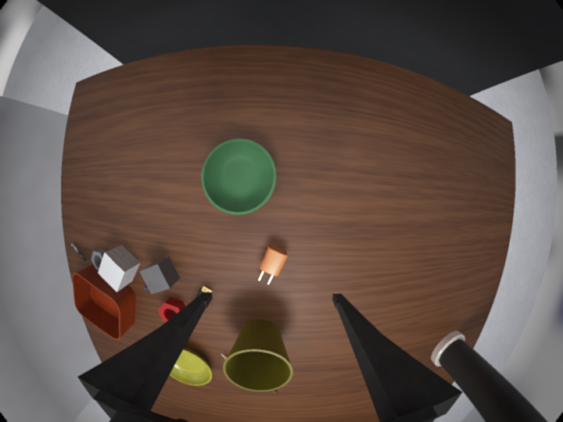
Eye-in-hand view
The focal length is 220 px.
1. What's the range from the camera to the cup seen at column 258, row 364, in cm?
25.6 centimetres or so.
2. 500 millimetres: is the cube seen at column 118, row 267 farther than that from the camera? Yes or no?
No
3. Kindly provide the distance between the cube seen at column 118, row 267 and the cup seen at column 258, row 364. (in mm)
Around 240 millimetres, point to point.
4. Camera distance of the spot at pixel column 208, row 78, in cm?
About 24.5 centimetres from the camera.
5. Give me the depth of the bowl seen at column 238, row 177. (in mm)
The depth is 258 millimetres.
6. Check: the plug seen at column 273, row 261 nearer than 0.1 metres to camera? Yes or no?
No
